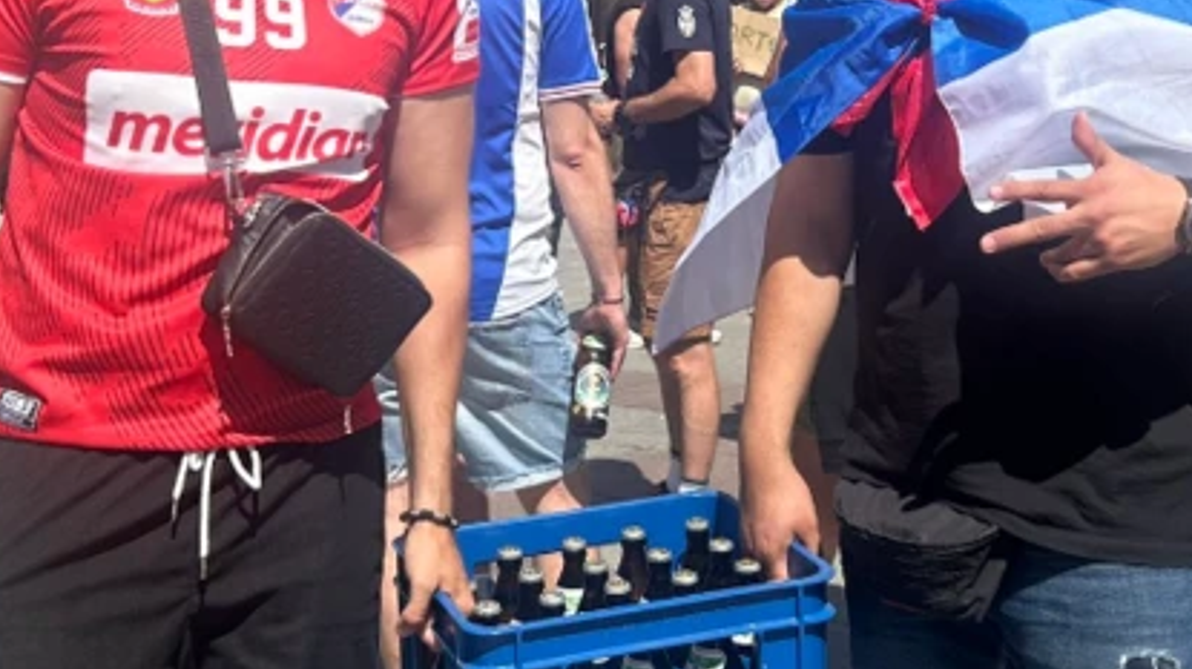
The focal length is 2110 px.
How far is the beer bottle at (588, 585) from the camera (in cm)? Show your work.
Edges: (589, 561), (589, 610)
Real size ≈ 6.4 cm
Apparent size = 610 − 561 = 49 px
Depth = focal length × real size ÷ apparent size = 2110 × 6.4 ÷ 49 = 275.6 cm
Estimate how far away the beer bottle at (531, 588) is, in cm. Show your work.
Edges: (529, 563), (529, 621)
Real size ≈ 7.5 cm
Apparent size = 621 − 563 = 58 px
Depth = focal length × real size ÷ apparent size = 2110 × 7.5 ÷ 58 = 272.8 cm
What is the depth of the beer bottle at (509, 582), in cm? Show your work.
Edges: (512, 548), (506, 614)
Real size ≈ 8.9 cm
Apparent size = √((512 − 506)² + (614 − 548)²) = 66 px
Depth = focal length × real size ÷ apparent size = 2110 × 8.9 ÷ 66 = 284.5 cm
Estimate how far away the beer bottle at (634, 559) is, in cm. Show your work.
Edges: (631, 526), (635, 601)
Real size ≈ 10.6 cm
Apparent size = √((635 − 631)² + (601 − 526)²) = 75 px
Depth = focal length × real size ÷ apparent size = 2110 × 10.6 ÷ 75 = 298.2 cm
